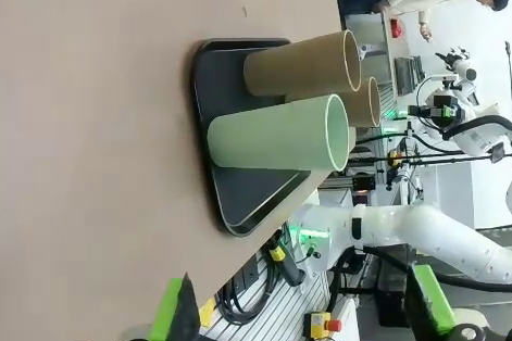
Does the green cup measure less than 4.9 centimetres from side to side?
=> Nope
From the camera, how far is the green cup in centimetres?
=> 42.3 centimetres
The green cup: how long in centimetres?
=> 17.2 centimetres
